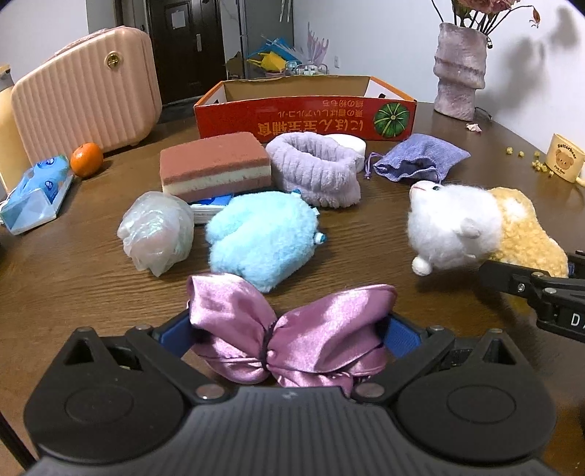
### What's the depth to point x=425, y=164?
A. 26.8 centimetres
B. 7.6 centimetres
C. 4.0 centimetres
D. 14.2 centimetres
A.

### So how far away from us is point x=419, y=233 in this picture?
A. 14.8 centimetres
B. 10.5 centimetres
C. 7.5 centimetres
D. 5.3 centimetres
A.

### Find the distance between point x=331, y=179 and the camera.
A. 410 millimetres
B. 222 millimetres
B.

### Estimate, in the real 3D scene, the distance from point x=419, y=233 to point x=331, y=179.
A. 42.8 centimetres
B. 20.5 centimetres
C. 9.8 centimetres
C.

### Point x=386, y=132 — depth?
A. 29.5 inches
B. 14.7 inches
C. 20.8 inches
B.

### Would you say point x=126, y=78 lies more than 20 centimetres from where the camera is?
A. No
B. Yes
B.

